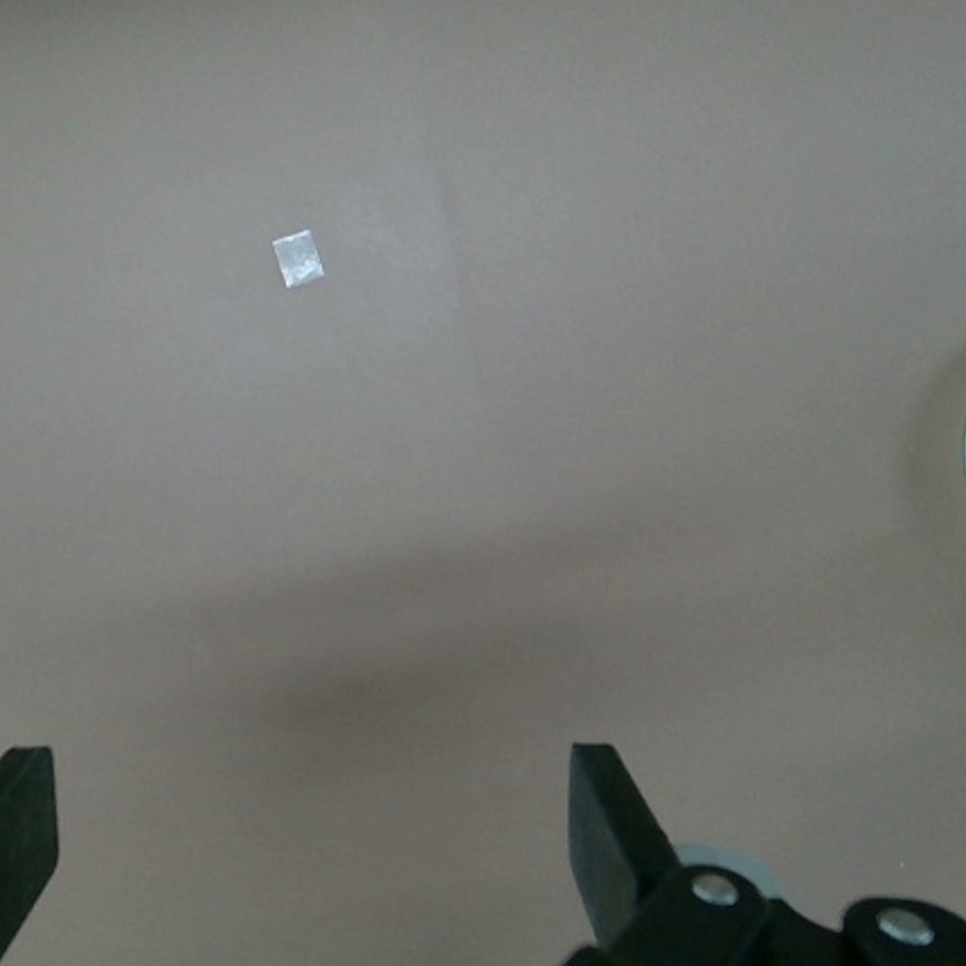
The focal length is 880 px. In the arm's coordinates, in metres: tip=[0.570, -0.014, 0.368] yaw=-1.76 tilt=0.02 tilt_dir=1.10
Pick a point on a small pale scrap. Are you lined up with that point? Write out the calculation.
Small pale scrap: at (298, 255)
Going straight down, the gripper lands at: (366, 487)
Gap right in the picture ≈ -0.038 m
Gap up in the picture ≈ 0.142 m
Picture right, in the arm's axes = (cos(yaw), sin(yaw)) = (cos(-1.76), sin(-1.76)) = (-0.188, -0.982)
Picture up, in the arm's axes = (-sin(yaw), cos(yaw)) = (0.982, -0.188)
Move = gap right × picture right + gap up × picture up = -0.038 × (-0.188, -0.982) + 0.142 × (0.982, -0.188) = (0.147, 0.011) m
Target = tip + move = (0.570, -0.014) + (0.147, 0.011) = (0.717, -0.003) m
Length of the move = √(0.147² + 0.011²) = 0.147 m
Lined up (within 0.02 m)? 0.147 ≥ 0.02, so no
